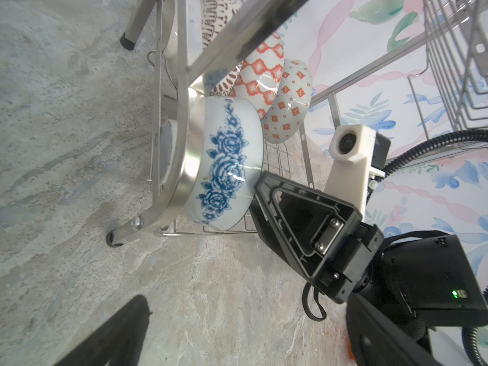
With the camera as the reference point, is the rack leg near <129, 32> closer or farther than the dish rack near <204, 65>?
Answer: Farther.
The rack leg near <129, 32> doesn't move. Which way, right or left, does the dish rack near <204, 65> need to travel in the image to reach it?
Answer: Left.
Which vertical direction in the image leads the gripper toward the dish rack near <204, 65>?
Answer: Up.
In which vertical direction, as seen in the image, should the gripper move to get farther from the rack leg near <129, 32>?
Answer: Down.
